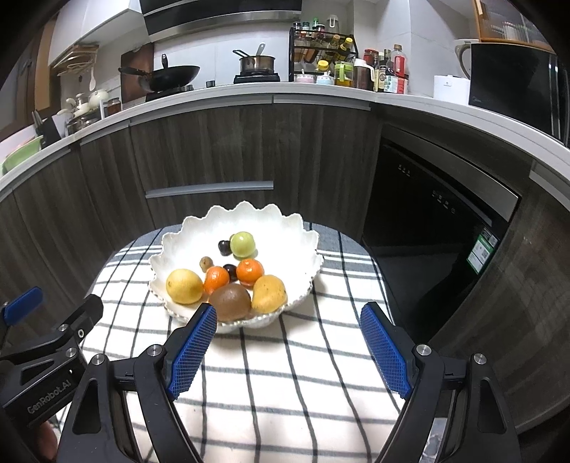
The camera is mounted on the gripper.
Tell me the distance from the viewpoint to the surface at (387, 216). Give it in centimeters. 72.8 centimeters.
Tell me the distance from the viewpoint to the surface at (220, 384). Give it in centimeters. 23.1 centimeters.
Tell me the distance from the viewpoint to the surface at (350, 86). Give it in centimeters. 71.1 centimeters.
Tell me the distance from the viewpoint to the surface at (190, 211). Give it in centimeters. 89.7 centimeters.
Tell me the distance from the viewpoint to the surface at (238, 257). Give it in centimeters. 40.7 centimeters.
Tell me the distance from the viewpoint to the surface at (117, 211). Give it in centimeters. 85.2 centimeters.
